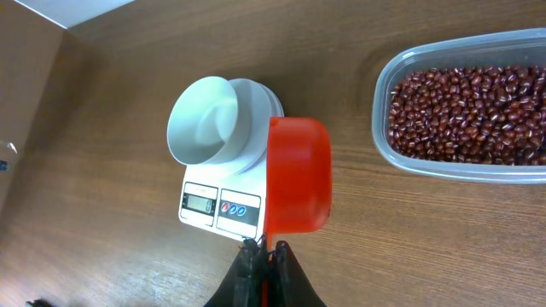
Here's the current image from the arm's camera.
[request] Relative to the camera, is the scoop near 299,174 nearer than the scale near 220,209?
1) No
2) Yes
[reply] 2)
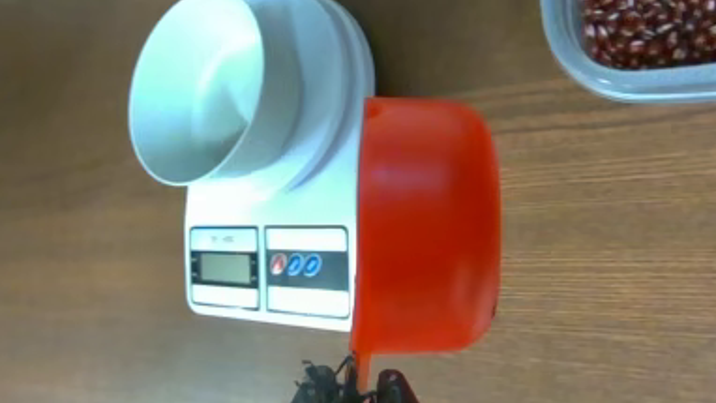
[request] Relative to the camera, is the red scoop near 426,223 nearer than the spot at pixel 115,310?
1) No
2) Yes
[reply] 2)
